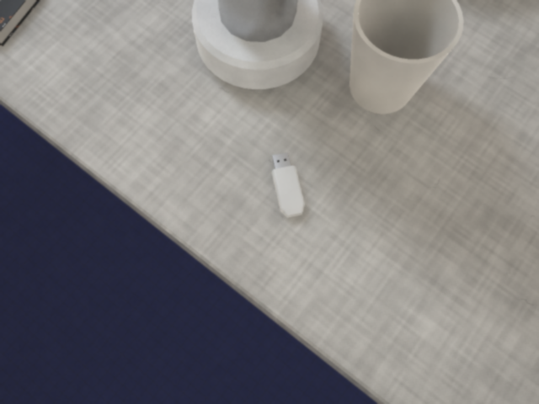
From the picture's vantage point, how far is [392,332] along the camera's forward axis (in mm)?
346

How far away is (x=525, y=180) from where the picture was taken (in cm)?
38.4

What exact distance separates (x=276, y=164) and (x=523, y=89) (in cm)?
21.0

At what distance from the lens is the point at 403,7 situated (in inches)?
14.34

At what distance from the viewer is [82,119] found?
15.63 inches

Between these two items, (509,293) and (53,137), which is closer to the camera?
(509,293)

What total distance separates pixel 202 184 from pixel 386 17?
0.596 ft

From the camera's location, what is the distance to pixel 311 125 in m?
0.40

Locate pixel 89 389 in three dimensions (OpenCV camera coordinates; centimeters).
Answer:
(-41.0, 42.8, 116.8)

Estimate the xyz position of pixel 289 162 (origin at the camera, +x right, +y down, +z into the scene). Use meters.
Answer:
(0.015, -0.030, 0.380)

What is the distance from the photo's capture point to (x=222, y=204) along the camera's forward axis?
0.38 meters

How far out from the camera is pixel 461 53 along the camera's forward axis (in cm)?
42.1

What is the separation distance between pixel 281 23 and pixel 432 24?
0.349 feet

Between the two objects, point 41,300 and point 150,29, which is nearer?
point 150,29

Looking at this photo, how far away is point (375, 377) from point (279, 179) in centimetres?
15.0

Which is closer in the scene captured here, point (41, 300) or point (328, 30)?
point (328, 30)

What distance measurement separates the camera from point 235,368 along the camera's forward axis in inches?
46.72
